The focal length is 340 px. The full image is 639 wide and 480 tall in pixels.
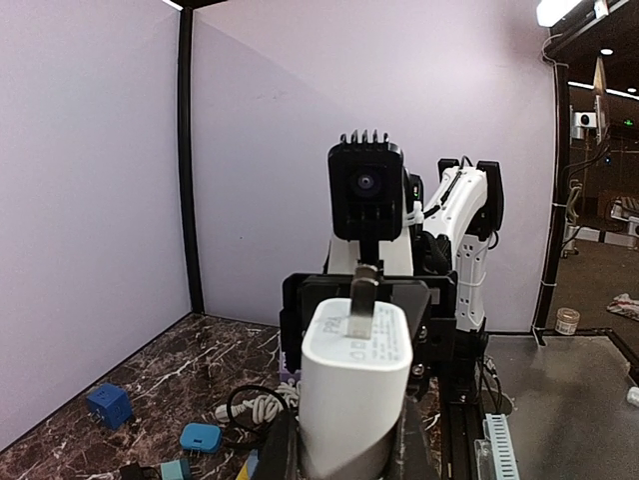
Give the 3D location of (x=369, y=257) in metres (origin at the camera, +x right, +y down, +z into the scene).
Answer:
(0.032, 0.009, 0.189)

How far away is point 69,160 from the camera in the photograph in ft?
1.881

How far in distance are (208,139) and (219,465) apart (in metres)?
0.974

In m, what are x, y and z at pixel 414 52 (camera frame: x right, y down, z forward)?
(0.251, -0.459, 0.723)

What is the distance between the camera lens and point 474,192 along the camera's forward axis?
16.11 inches

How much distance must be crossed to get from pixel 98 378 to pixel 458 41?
1.174 m

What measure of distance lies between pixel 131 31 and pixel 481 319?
40.48 inches

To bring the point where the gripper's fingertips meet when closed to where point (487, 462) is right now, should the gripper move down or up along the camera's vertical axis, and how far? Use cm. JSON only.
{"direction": "down", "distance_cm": 29.5}

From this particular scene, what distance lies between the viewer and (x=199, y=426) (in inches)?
20.20

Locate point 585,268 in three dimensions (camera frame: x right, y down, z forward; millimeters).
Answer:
(837, 82, 813)

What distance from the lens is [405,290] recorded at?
16.8 centimetres

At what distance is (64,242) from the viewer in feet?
1.897

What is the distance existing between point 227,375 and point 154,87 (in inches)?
29.70

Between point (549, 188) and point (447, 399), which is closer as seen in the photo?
point (447, 399)

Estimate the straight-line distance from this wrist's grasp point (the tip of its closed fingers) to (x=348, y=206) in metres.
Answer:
0.108

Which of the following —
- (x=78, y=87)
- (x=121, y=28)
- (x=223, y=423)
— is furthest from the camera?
(x=121, y=28)

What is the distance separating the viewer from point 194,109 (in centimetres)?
92.8

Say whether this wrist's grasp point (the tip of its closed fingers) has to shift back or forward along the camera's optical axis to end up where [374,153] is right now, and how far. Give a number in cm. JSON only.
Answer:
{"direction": "forward", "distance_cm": 6.2}

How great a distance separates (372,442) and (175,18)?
1118 millimetres

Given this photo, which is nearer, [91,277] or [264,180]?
[91,277]

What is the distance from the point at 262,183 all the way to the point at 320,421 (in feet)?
2.882

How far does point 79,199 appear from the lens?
0.613m

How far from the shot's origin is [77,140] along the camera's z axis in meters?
0.587

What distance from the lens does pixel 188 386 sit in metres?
0.643

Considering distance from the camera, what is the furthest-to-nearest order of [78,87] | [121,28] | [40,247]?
1. [121,28]
2. [78,87]
3. [40,247]

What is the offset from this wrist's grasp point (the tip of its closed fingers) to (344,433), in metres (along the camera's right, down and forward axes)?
(0.006, -0.008, -0.018)

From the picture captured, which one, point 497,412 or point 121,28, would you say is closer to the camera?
point 497,412
